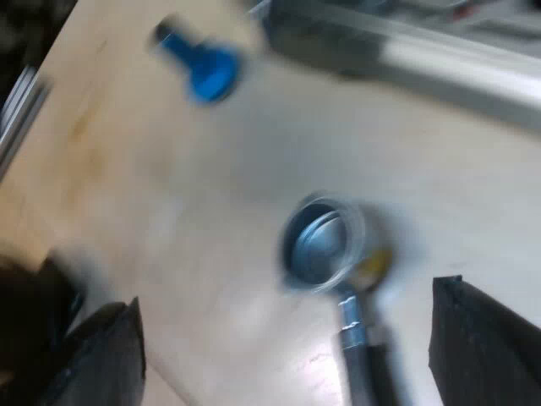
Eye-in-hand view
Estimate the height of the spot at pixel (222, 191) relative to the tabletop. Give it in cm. 0 cm
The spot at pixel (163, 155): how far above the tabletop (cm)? 0 cm
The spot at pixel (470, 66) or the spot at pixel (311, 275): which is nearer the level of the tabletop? the spot at pixel (311, 275)
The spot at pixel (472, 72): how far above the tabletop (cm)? 5 cm
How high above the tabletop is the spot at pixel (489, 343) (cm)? 21 cm
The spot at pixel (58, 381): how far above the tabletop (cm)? 26 cm
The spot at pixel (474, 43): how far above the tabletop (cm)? 6 cm
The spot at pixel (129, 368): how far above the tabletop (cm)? 23 cm
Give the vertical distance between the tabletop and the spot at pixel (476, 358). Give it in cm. 21 cm
